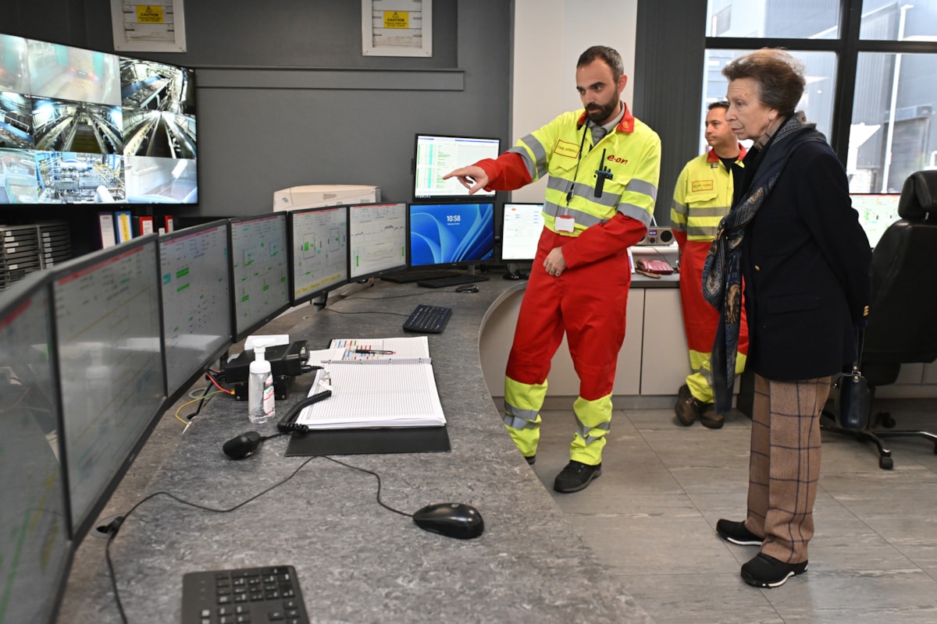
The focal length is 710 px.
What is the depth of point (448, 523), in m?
1.039
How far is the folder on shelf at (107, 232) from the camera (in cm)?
351.2
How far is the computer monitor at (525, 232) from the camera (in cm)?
353.5
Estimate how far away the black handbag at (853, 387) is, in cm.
219.5
